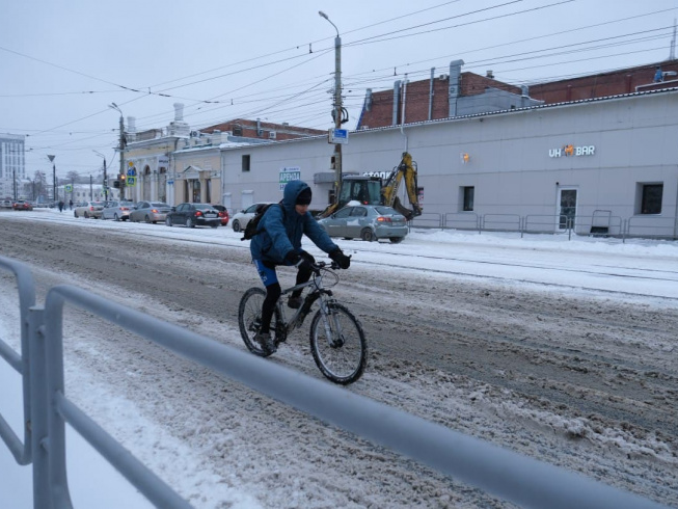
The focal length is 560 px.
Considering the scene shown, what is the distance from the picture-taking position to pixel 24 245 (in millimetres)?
17176

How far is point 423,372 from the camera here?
5548 millimetres

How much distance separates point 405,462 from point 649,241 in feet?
73.5

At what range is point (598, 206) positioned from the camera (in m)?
26.0

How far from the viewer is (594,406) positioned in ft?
15.5

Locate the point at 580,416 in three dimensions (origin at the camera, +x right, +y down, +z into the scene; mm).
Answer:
(1965, 1311, 4523)

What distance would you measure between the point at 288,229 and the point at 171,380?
1.84 meters

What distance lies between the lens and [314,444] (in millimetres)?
4049

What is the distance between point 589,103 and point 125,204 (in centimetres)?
3506

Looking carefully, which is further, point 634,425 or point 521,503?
point 634,425

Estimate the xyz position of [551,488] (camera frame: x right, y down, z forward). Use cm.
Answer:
(37, 41, 98)

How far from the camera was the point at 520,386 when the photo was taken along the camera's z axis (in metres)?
5.17

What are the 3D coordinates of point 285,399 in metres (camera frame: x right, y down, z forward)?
(-0.13, 0.35, 1.34)

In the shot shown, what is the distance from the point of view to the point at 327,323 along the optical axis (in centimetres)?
542

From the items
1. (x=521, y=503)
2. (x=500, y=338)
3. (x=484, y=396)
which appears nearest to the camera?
(x=521, y=503)

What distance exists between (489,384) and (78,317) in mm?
5425

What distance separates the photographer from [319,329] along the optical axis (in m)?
5.49

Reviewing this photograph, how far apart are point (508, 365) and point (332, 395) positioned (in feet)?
16.2

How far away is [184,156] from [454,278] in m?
50.0

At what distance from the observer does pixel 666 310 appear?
340 inches

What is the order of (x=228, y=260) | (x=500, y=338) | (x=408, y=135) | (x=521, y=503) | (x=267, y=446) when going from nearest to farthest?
1. (x=521, y=503)
2. (x=267, y=446)
3. (x=500, y=338)
4. (x=228, y=260)
5. (x=408, y=135)

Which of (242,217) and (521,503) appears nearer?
(521,503)
